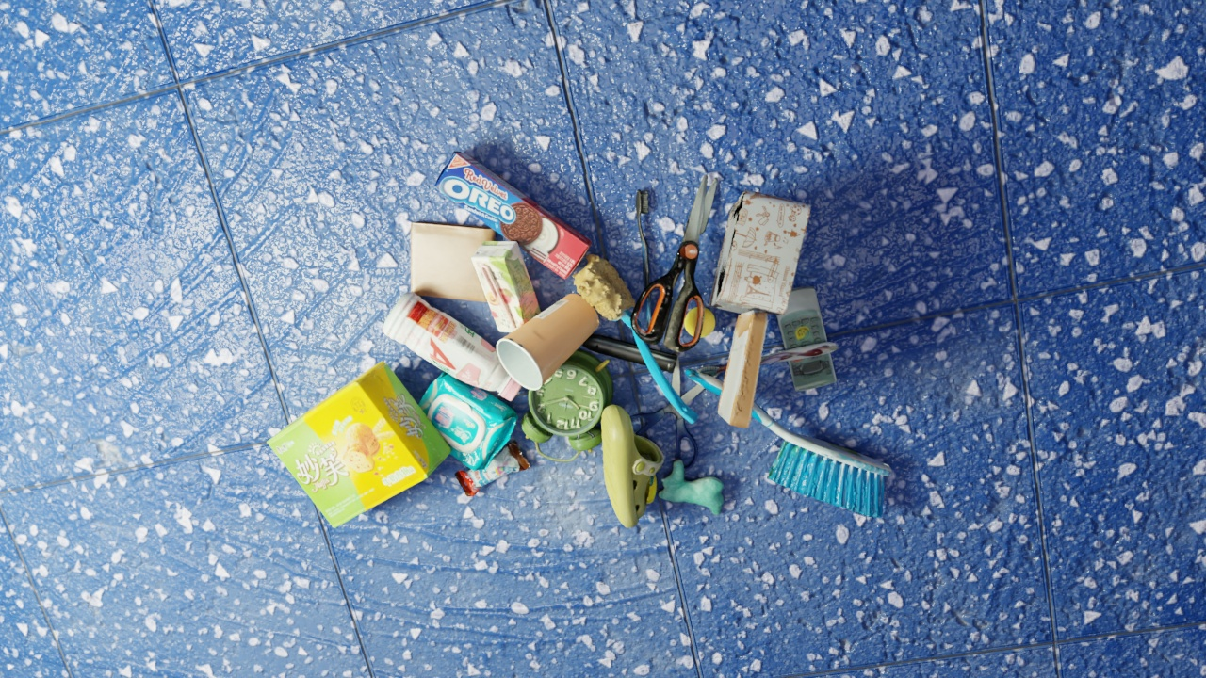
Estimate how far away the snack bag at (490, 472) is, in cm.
121.6
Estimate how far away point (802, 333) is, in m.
1.12
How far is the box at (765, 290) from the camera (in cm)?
102.1
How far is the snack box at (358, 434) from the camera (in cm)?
117.5
